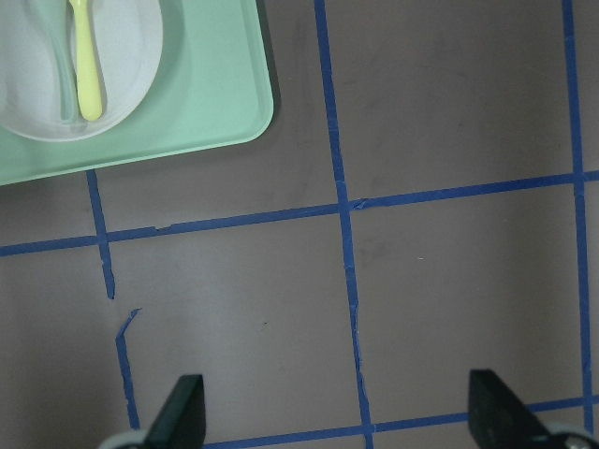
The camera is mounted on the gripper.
(1) What's the gripper-frame vertical offset between the gripper's line and the plate at <127, 25>?
Solution: 22 cm up
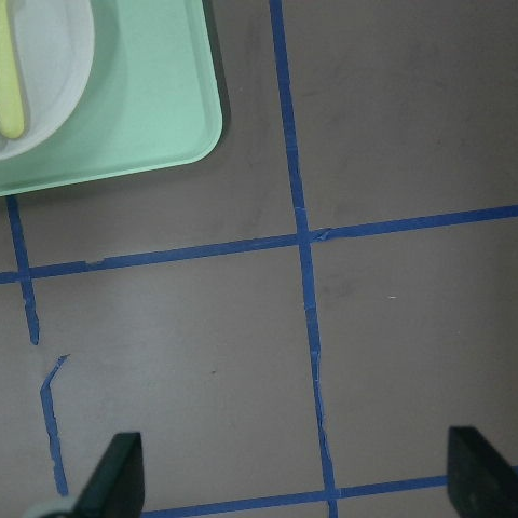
(2) What's the gripper-frame vertical offset between the gripper's line and the plate at <54, 29>?
Solution: 22 cm up
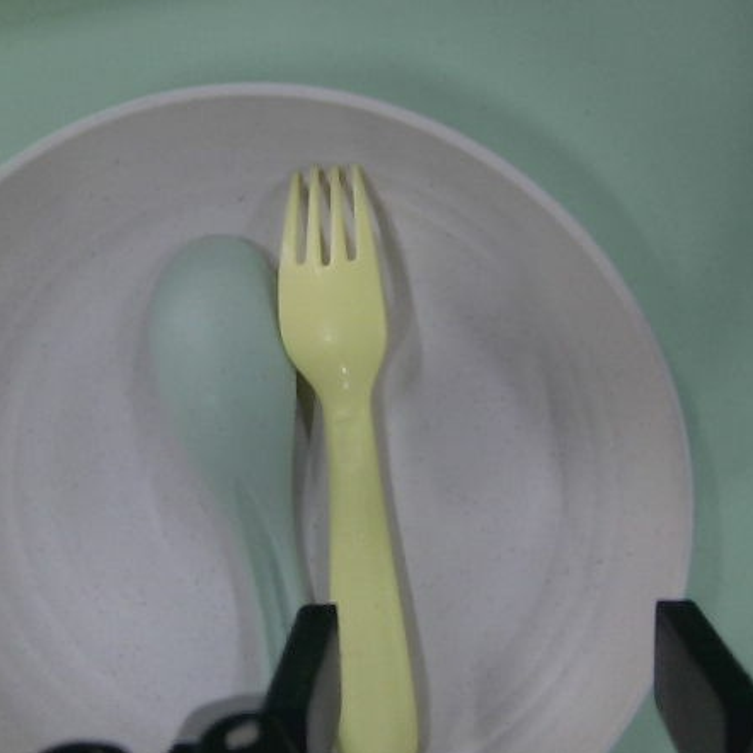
(3) What's the gripper-frame vertical offset between the gripper's line and the fork?
Solution: 6 cm up
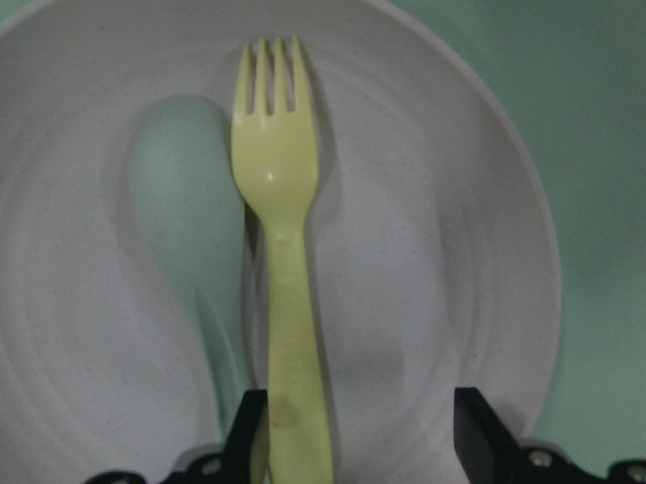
(4) What's the gripper-frame vertical offset between the gripper's line and the fork?
Solution: 9 cm up
